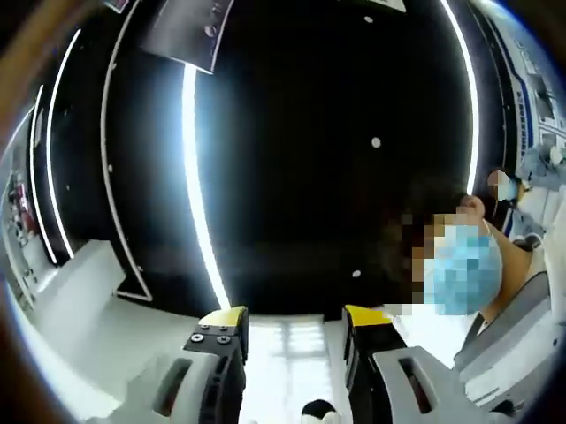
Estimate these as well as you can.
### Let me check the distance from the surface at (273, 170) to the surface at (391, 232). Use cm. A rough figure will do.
133 cm

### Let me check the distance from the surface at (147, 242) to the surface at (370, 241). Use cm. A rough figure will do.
273 cm

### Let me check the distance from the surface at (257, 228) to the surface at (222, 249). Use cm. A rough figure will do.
51 cm

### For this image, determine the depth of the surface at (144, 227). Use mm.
1856 mm

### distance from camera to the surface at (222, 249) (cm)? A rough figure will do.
196 cm

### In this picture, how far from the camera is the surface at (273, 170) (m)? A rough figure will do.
1.58 m

